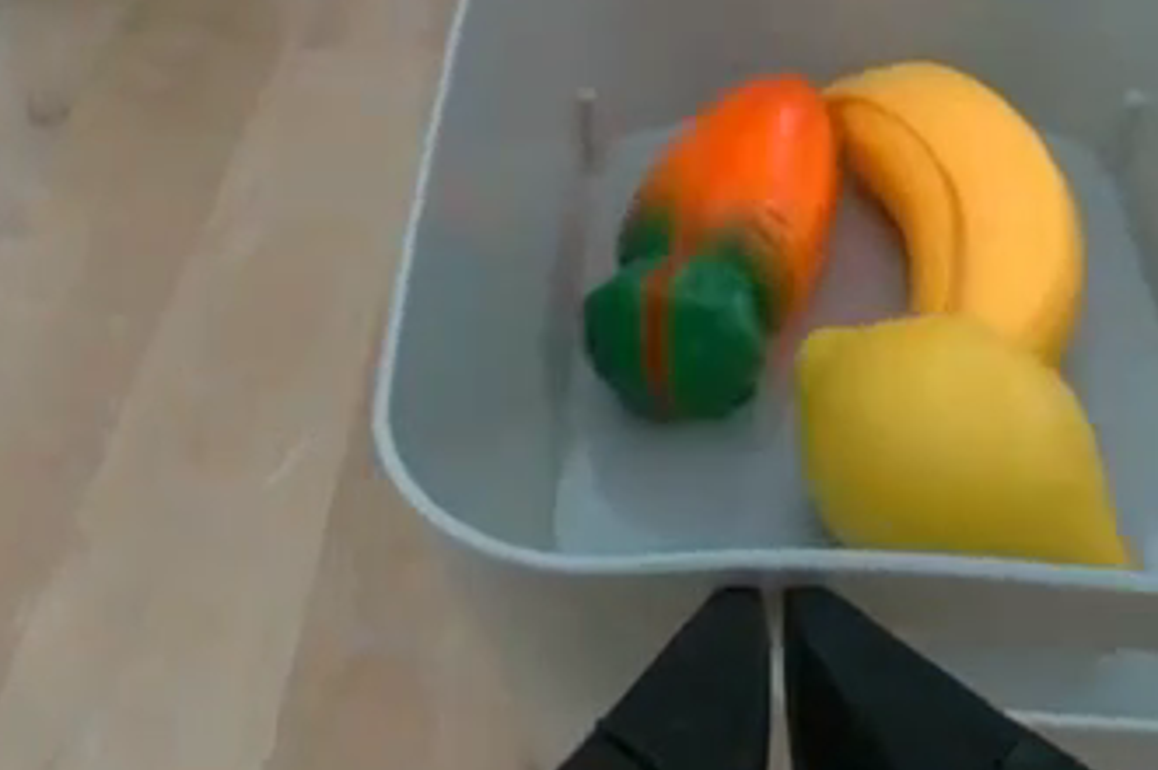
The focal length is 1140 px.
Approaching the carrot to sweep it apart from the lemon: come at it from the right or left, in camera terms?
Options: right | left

right

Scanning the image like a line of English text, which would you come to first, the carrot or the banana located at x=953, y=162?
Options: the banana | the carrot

the carrot

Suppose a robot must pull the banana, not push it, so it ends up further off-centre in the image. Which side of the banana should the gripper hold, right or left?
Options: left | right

right

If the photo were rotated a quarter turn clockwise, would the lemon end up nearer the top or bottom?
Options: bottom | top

bottom

